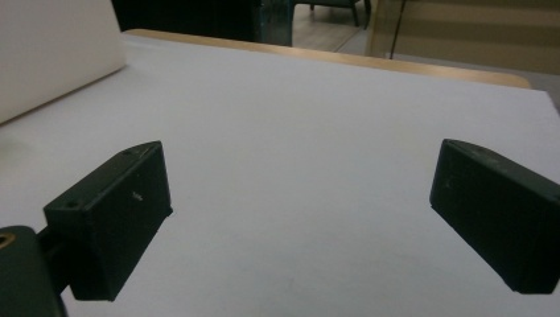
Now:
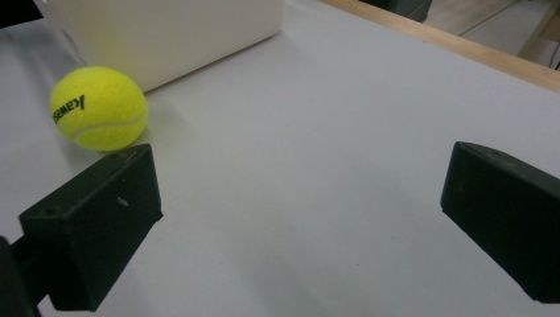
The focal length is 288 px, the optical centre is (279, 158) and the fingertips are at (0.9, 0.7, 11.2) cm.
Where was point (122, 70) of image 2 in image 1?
out of view
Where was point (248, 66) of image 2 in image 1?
[97, 95]
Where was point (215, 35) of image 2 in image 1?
[53, 71]
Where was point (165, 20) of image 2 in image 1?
out of view
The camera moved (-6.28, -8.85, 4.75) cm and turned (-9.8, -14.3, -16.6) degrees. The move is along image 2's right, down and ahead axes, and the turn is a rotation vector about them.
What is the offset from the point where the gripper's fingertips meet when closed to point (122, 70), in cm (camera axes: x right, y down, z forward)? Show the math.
In image 1: out of view, so can't triangulate
Estimated depth ≈ 26.6 cm
Right of the camera ≈ -14.7 cm
Down from the camera ≈ -8.2 cm
From the fingertips = (right, down, depth) − fingertips = (-14.7, -8.2, 26.6) − (0.9, 0.7, 11.2) = (-15.6, -8.9, 15.4) cm
If I closed now, would that point be between the fingertips? no
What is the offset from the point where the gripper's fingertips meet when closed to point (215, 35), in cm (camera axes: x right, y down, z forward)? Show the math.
In image 1: (53, 71)
Lens distortion: small
With the camera's turn undone = (53, 71) rotated by (9.8, 14.3, 16.6) degrees = (175, -19)
Shift in y = -19 − 35 = -54 px
Pixels from centre = -19 − 158 = -177 px
Depth = (focal length × move down − pixels from centre × move ahead) / shift = (288 × (-8.85) − (-177) × 4.75) / (-54) = (-2548.8 − (-840.75)) / (-54) = -1708.05 / (-54) = 31.6 cm
Right of the camera = (x − centre x) × depth / focal length = (215 − 279) × 31.6 / 288 = -7.0 cm
Down from the camera = (y − centre y) × depth / focal length = (35 − 158) × 31.6 / 288 = -13.5 cm
From the fingertips = (right, down, depth) − fingertips = (-7.0, -13.5, 31.6) − (0.9, 0.7, 11.2) = (-7.9, -14.2, 20.4) cm
If I closed now, would that point be between the fingertips? no
